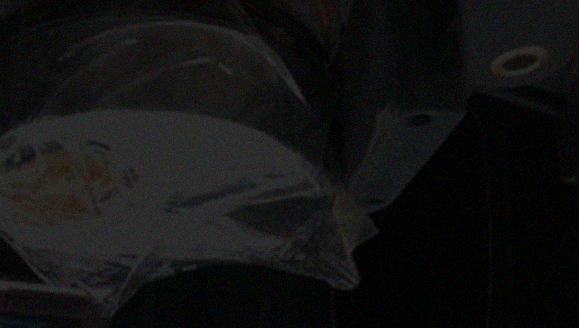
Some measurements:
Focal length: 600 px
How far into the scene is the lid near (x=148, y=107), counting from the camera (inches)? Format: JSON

{"estimate_in": 2.7}

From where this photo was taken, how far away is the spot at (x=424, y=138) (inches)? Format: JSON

{"estimate_in": 3.1}

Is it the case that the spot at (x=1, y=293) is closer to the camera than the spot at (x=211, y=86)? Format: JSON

{"estimate": false}

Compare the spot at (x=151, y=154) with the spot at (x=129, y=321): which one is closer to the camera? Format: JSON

{"estimate": "spot at (x=151, y=154)"}

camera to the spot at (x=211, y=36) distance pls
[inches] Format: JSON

{"estimate_in": 2.9}

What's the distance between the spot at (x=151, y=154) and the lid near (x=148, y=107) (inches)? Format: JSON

{"estimate_in": 0.3}

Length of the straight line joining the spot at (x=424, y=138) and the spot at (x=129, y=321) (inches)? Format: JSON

{"estimate_in": 80.2}

